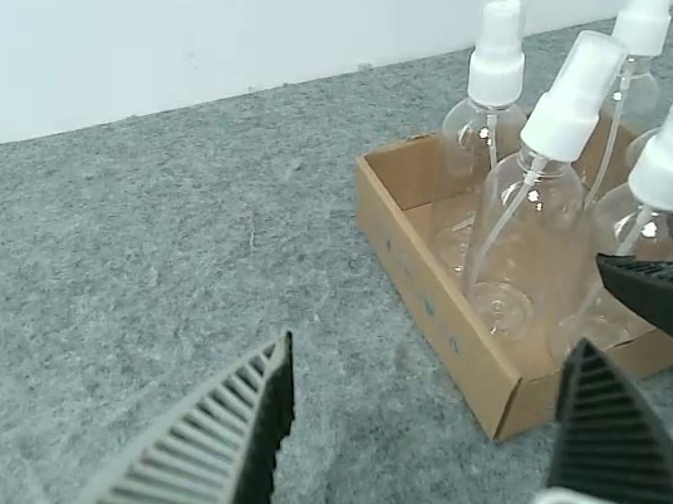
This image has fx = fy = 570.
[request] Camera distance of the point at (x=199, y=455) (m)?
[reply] 0.090 meters or so.
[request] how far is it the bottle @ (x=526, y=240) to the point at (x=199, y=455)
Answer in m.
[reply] Close to 0.203 meters.
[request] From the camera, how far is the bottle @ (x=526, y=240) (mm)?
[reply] Maybe 257 millimeters.
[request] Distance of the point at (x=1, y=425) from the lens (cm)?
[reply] Looks like 29.2 centimeters.
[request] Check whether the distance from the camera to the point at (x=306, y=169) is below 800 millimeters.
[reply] Yes.
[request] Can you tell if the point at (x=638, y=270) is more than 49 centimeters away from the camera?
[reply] No.
